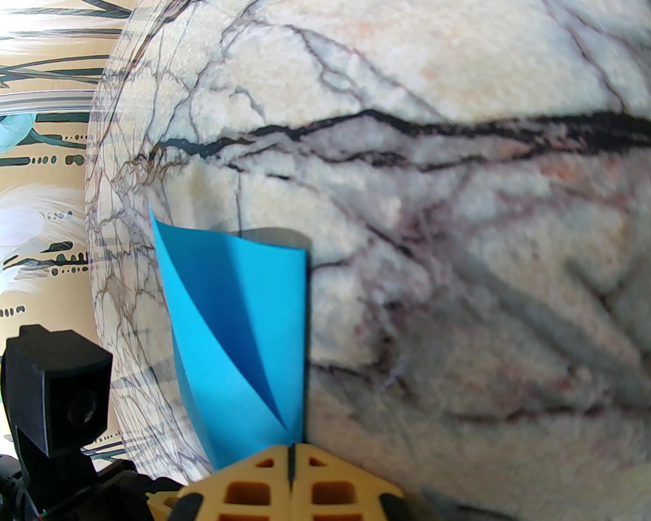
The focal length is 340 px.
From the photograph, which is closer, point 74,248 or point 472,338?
point 472,338

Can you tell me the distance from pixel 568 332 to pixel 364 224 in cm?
4.7

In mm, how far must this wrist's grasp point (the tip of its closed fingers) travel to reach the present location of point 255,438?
21

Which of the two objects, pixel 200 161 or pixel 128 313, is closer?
pixel 200 161

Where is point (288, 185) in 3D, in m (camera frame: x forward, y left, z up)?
(0.088, 0.002, 0.020)

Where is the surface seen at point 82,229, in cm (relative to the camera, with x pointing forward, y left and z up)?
(55.8, 40.7, 6.5)

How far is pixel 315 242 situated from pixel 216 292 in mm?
37

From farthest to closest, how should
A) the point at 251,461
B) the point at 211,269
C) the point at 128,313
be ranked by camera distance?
the point at 128,313
the point at 211,269
the point at 251,461

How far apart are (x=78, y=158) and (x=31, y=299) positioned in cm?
28.6

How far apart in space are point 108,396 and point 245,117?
0.403 feet

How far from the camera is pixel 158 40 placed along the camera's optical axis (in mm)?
171

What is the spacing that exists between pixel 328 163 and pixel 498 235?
0.139ft

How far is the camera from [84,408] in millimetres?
107

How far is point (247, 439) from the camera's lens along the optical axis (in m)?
0.10

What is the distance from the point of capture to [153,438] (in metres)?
0.28

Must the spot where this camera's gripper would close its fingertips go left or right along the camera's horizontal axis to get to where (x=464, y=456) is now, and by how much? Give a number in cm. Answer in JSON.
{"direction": "right", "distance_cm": 3.2}

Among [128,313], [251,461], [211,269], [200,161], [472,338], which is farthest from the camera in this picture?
[128,313]

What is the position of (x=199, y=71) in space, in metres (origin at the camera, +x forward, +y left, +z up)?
(0.125, 0.041, 0.082)

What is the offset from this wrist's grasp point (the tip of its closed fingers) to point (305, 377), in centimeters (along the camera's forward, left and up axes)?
(0.1, -0.1, 1.8)

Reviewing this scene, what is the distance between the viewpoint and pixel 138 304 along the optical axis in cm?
23.0

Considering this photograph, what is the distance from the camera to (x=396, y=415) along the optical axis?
0.07 metres

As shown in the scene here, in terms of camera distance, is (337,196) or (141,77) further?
(141,77)

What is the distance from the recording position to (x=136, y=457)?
46.0 cm

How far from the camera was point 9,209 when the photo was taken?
1.478 feet

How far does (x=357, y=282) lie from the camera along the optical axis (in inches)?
2.91

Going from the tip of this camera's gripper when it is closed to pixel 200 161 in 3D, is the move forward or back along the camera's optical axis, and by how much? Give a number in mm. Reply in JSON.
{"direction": "forward", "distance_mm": 38}

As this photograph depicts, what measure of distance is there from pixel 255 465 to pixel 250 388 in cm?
2.7
